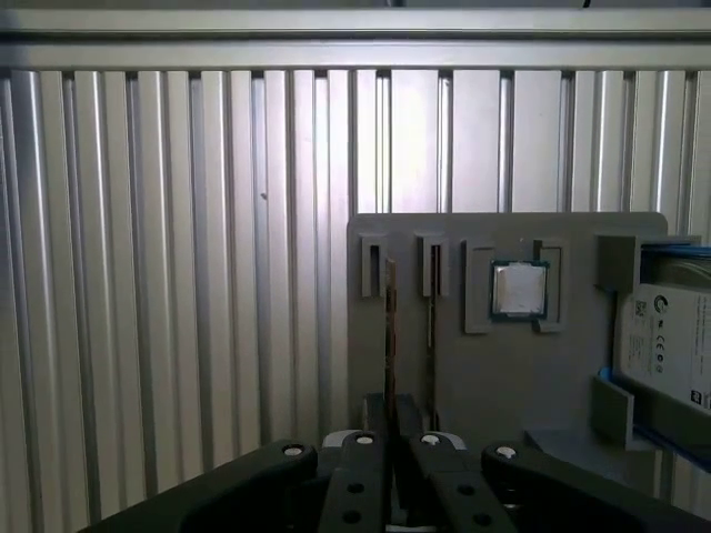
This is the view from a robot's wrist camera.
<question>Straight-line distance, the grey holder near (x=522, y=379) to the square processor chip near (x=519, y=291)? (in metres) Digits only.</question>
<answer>0.061</answer>
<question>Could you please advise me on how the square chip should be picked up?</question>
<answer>Gently, by its edges.</answer>
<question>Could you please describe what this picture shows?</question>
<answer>A black gripper is in front of a grey holder with a square processor chip, two thin upright boards and a labelled drive, all against ridged metal.</answer>
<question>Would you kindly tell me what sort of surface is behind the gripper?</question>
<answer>It is a ridged, silvery metal surface.</answer>
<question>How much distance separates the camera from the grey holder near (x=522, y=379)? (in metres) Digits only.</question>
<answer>0.286</answer>
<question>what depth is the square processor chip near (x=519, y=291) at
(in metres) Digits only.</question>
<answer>0.269</answer>
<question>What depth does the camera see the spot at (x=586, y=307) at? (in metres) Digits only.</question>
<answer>0.282</answer>
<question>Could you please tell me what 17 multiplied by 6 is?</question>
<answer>17 multiplied by 6 is 102.</answer>
